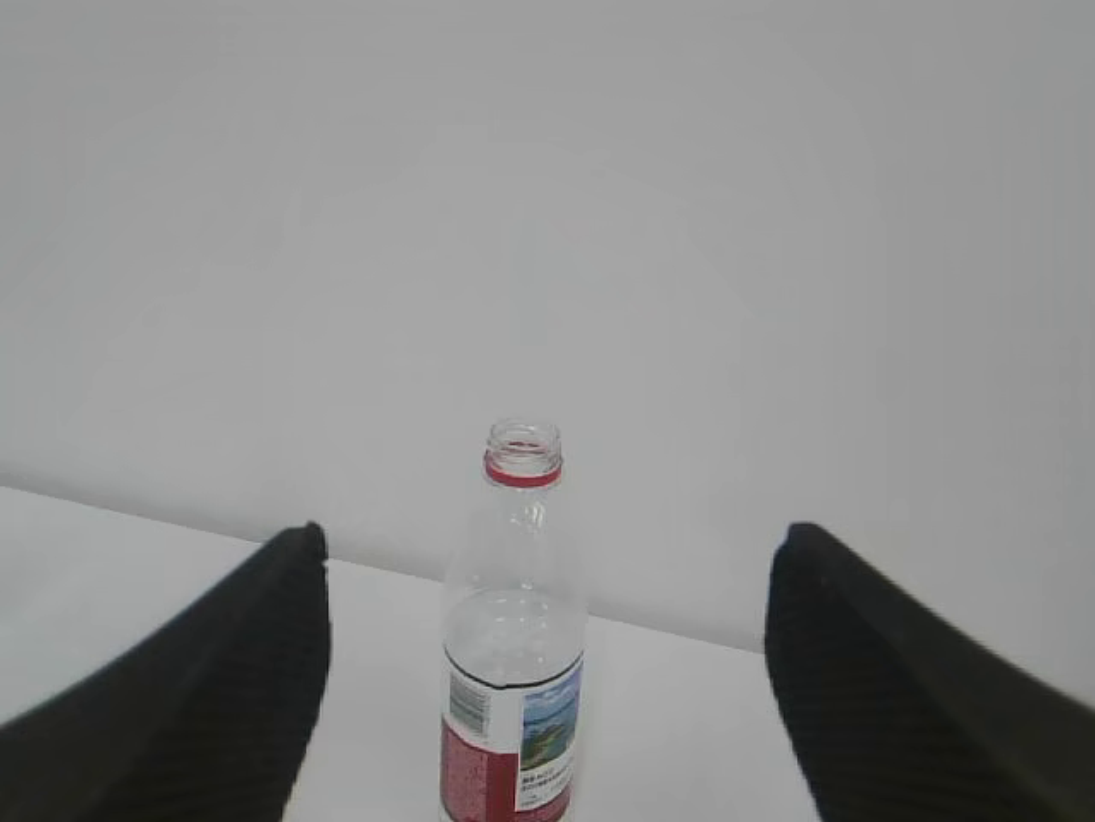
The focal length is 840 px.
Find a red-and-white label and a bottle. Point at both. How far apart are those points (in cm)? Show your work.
Red-and-white label: at (507, 737), depth: about 35.3 cm
Bottle: at (515, 591), depth: about 35.4 cm
Difference across the image: about 6.0 cm
Depth difference = 35.4 - 35.3 = 0.1 cm
Total distance = sqrt(difference across the image^2 + depth difference^2) = sqrt(6.0^2 + 0.1^2) = 6.0 cm
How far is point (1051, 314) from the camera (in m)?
0.461
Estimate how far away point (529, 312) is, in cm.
53.7
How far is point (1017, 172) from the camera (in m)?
0.439
